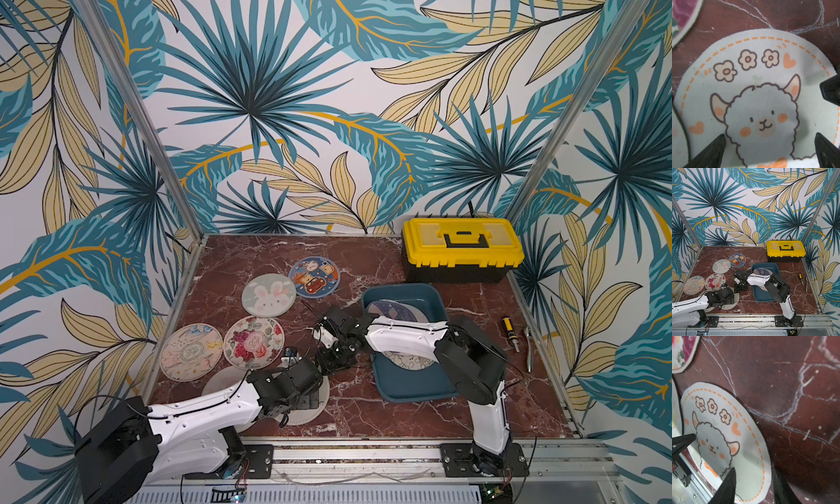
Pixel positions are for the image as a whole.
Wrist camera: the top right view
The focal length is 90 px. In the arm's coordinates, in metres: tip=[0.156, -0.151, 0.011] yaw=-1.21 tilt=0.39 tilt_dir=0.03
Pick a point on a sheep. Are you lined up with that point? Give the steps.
Sheep: at (766, 102)
Spot straight below the gripper: (769, 133)
Error right in the image ≈ -0.003 m
Error up in the image ≈ 0.032 m
Image right, in the arm's axes = (cos(yaw), sin(yaw)) = (cos(-1.21), sin(-1.21)) = (0.353, -0.936)
Image up, in the arm's axes = (-sin(yaw), cos(yaw)) = (0.936, 0.353)
Move = error right × image right + error up × image up = -0.003 × (0.353, -0.936) + 0.032 × (0.936, 0.353) = (0.029, 0.014) m
Goal = tip + move = (0.156, -0.151) + (0.029, 0.014) = (0.185, -0.137) m
Length of the move = √(0.029² + 0.014²) = 0.032 m
Lined up (within 0.02 m)? 0.032 ≥ 0.02, so no
